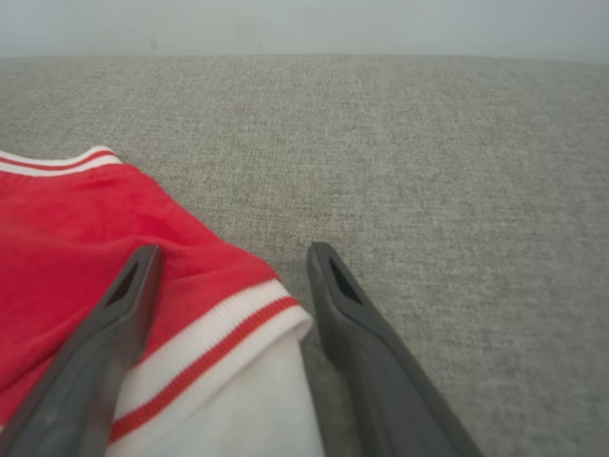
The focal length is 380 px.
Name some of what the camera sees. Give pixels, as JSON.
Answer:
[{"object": "striped hem", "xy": [208, 342]}]

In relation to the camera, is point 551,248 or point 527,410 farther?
point 551,248

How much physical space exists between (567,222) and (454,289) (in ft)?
0.164

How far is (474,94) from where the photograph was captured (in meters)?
0.180

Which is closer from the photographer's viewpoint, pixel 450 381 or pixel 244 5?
pixel 450 381

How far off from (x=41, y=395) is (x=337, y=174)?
107mm

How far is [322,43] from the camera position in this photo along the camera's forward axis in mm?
296

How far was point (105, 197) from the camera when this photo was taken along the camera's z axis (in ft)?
0.397

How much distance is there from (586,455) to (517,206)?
0.235ft

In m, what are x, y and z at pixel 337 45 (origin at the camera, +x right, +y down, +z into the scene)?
(0.026, -0.145, 0.298)

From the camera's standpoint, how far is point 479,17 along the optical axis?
28.4 cm

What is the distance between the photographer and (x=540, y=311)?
0.345 feet

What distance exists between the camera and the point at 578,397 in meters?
0.092

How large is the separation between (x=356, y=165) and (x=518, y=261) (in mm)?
58

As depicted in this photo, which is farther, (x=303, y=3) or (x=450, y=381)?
(x=303, y=3)

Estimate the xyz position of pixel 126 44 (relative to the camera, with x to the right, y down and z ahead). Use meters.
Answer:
(-0.149, -0.156, 0.290)

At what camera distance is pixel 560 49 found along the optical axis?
0.997 feet

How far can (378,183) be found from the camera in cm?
13.4
